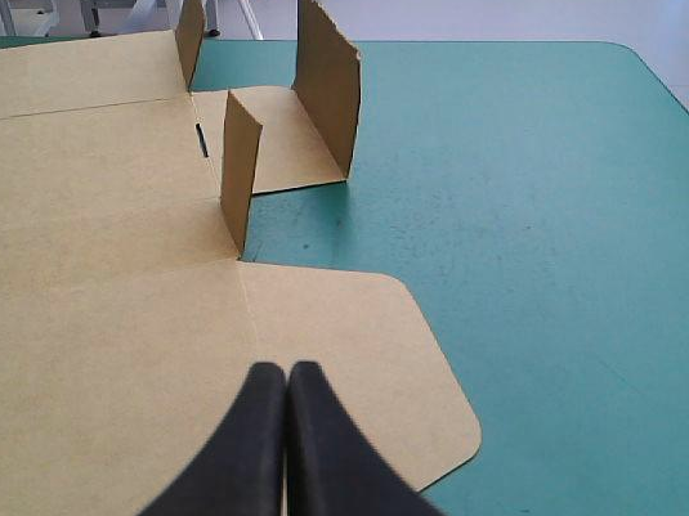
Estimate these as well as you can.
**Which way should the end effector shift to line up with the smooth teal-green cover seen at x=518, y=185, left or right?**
Right, that's it.

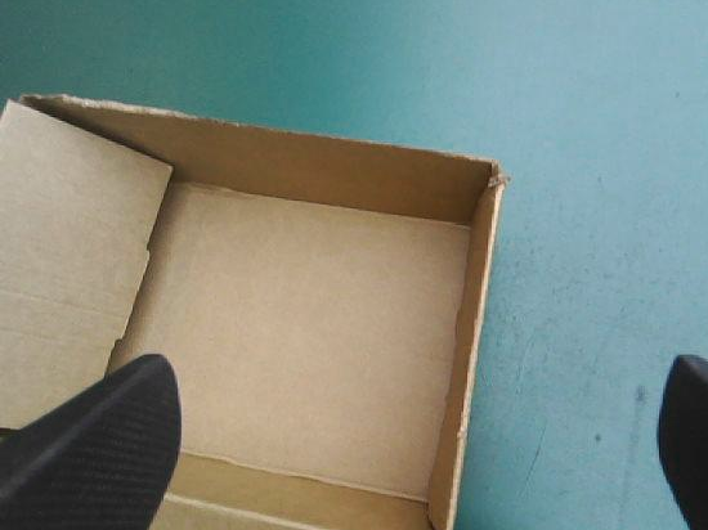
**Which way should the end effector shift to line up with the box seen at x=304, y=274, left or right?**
Left, that's it.

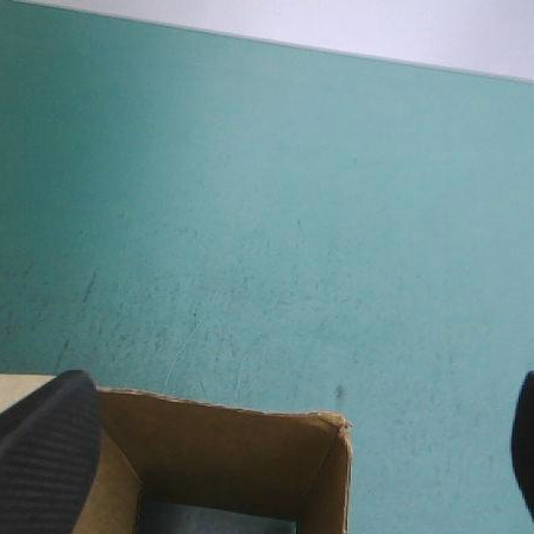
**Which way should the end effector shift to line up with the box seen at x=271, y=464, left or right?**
Left, that's it.

